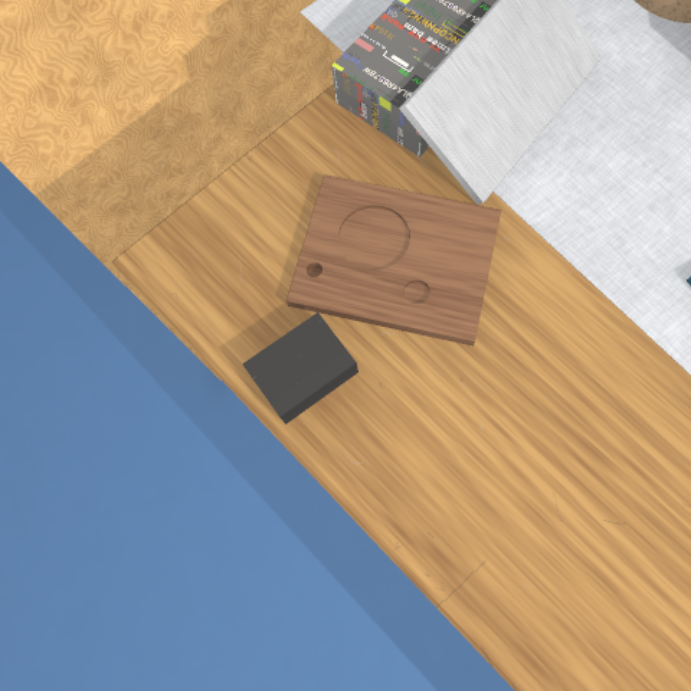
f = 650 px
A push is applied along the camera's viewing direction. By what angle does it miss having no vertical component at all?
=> 71°
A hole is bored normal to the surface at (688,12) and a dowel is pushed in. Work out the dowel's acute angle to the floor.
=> 4°
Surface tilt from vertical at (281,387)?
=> 90°
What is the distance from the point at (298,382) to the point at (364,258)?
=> 0.09 m
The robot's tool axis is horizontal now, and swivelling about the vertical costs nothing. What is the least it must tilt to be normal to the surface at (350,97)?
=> 0°
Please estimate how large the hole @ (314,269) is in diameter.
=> 0.01 m
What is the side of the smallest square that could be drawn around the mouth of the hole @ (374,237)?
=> 0.04 m
